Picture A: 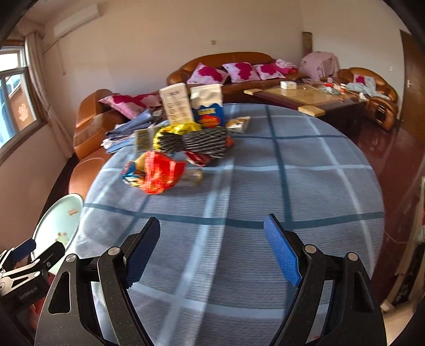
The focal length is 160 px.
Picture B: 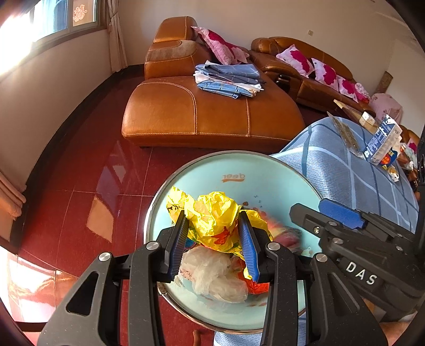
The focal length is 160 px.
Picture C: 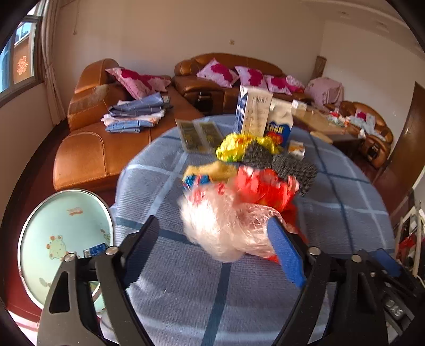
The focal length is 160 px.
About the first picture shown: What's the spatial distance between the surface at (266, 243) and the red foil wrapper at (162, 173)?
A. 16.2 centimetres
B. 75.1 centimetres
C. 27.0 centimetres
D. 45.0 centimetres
A. 16.2 centimetres
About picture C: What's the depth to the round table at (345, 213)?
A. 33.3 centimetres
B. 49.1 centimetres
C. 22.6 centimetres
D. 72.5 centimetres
C. 22.6 centimetres
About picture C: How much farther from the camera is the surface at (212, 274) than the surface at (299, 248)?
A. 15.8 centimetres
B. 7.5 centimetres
B. 7.5 centimetres
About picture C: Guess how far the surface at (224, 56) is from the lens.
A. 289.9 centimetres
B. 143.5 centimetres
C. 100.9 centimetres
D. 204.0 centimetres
D. 204.0 centimetres
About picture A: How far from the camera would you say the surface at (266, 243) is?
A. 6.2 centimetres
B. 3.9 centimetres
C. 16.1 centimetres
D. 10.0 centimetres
C. 16.1 centimetres
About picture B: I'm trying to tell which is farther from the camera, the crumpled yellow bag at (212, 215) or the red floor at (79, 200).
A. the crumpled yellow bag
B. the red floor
B. the red floor
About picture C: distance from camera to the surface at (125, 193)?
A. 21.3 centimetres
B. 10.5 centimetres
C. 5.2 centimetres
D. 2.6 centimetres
A. 21.3 centimetres
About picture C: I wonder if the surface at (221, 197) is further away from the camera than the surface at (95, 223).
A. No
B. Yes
A. No
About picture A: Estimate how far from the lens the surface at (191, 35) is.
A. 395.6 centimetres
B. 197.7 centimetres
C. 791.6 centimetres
B. 197.7 centimetres
